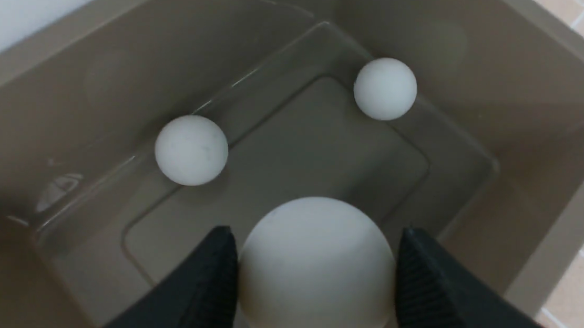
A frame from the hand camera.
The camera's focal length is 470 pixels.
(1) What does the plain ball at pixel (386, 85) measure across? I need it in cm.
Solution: A gripper closing on the plain ball at pixel (386, 85) needs an opening of about 4.1 cm.
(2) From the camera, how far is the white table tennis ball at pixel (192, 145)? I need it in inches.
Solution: The distance between the lens and the white table tennis ball at pixel (192, 145) is 10.5 in.
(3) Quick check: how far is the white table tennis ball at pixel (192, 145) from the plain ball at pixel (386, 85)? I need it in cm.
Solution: A straight line from the white table tennis ball at pixel (192, 145) to the plain ball at pixel (386, 85) would be 12.7 cm long.
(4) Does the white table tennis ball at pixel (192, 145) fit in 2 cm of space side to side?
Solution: No
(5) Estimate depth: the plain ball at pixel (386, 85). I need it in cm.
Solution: The camera sees the plain ball at pixel (386, 85) at a depth of 30.3 cm.
